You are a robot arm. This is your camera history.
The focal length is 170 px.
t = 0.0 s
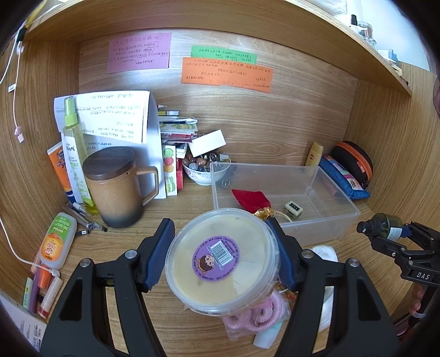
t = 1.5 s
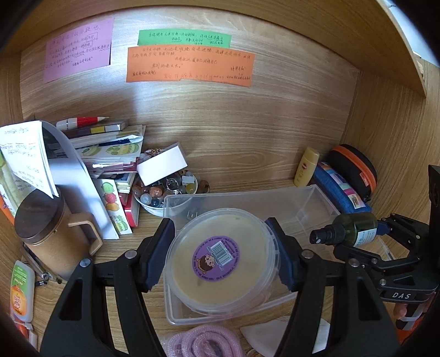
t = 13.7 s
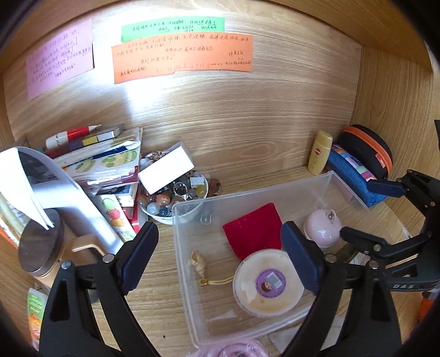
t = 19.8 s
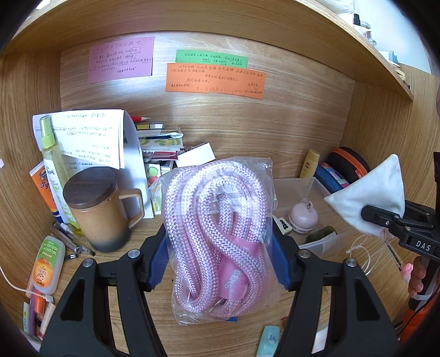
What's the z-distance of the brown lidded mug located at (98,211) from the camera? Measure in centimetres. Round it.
The brown lidded mug located at (98,211) sits about 17 centimeters away.
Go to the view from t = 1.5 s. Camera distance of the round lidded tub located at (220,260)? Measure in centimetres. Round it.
The depth is 8 centimeters.
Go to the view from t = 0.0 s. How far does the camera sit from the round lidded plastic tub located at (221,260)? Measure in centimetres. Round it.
Somewhere near 8 centimeters.
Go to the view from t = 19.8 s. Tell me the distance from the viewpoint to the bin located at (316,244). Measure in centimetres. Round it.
Roughly 19 centimeters from the viewpoint.
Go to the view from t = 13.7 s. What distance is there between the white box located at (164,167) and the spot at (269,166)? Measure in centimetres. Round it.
Somewhere around 23 centimeters.
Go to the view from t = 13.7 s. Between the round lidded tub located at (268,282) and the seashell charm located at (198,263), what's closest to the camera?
Should be the round lidded tub.
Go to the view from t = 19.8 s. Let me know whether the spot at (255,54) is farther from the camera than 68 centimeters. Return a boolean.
False
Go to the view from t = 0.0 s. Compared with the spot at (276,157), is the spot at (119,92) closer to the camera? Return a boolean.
True
